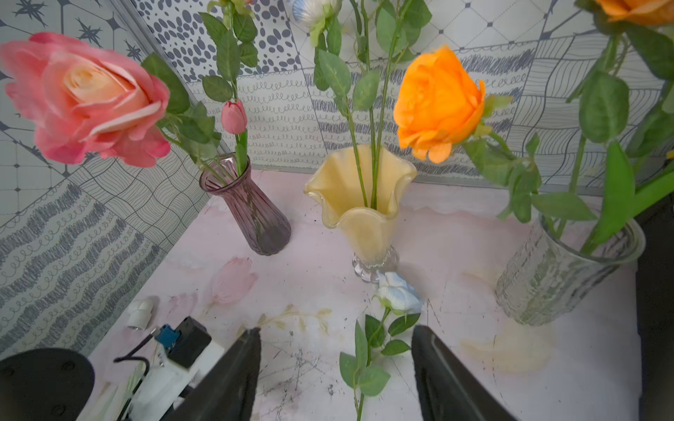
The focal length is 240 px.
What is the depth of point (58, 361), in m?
0.17
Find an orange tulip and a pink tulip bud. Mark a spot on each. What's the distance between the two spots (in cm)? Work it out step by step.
Orange tulip: at (438, 110), depth: about 15.5 cm
Pink tulip bud: at (235, 120), depth: about 34.6 cm
Difference in the image plane: about 22.1 cm
Depth difference = 34.6 - 15.5 = 19.1 cm
Distance = sqrt(difference in the image plane^2 + depth difference^2) = sqrt(22.1^2 + 19.1^2) = 29.2 cm
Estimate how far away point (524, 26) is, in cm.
34.9
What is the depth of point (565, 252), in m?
0.23
